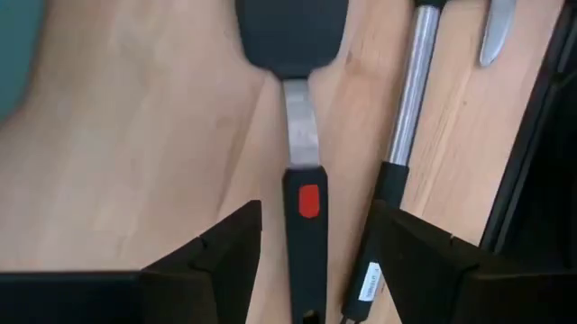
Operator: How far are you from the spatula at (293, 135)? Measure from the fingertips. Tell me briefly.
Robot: Around 86 mm to the spatula at (293, 135).
